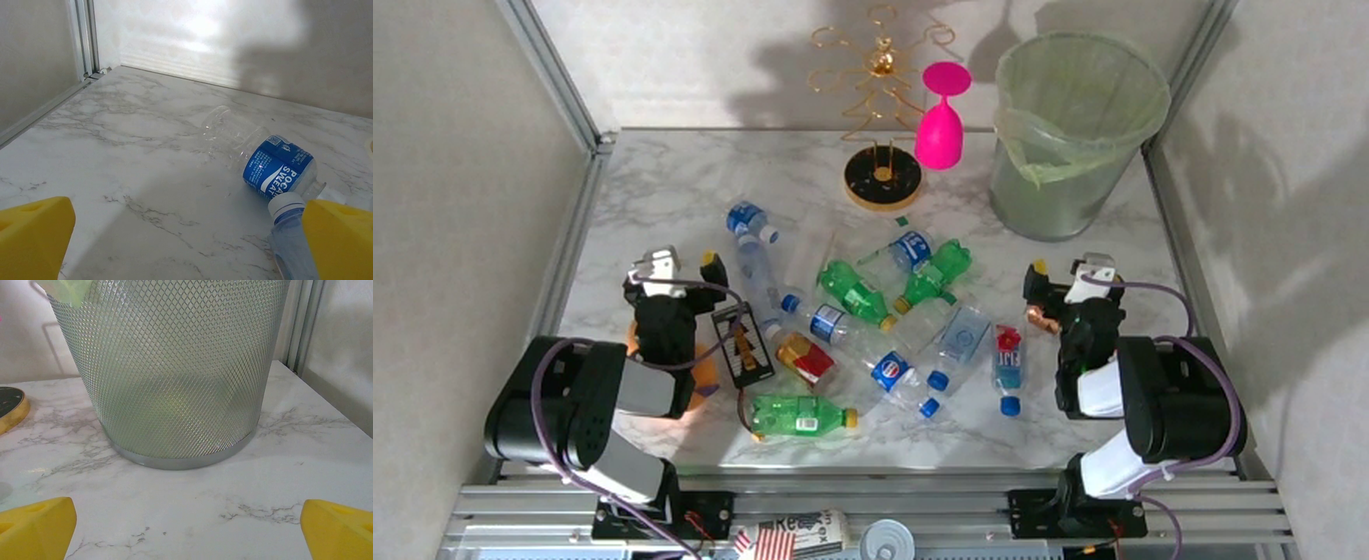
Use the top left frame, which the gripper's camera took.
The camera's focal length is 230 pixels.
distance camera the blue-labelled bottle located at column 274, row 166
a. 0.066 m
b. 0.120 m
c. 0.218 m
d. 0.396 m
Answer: c
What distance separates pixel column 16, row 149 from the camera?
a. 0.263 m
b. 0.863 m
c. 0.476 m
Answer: a
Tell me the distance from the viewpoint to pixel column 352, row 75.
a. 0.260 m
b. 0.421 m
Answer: b
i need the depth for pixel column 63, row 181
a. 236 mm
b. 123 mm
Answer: a
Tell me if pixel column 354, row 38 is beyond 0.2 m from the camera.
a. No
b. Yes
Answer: b
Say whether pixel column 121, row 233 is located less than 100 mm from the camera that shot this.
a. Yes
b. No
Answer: b
